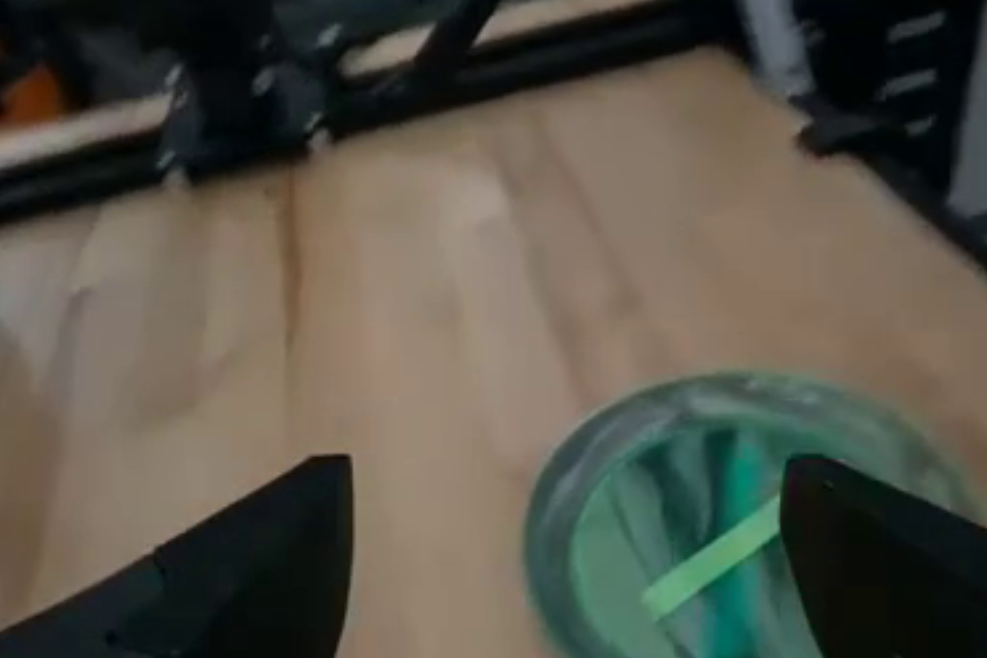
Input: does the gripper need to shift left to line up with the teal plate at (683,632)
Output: no
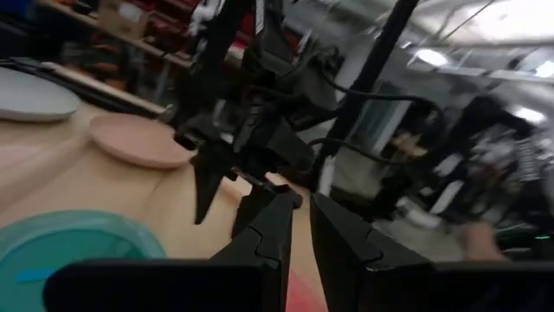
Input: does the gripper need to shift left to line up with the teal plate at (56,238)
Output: yes
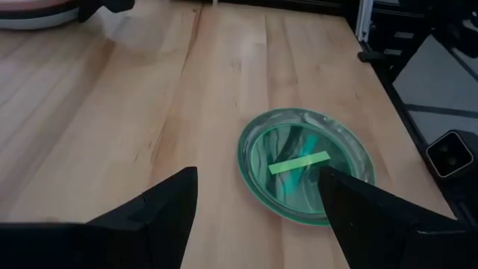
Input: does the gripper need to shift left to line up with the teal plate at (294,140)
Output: no
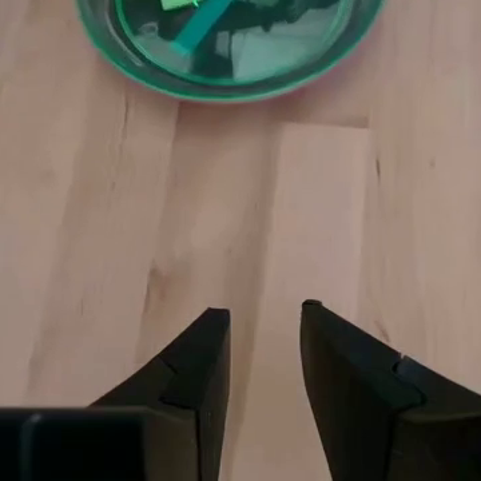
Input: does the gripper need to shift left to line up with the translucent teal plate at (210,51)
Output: yes
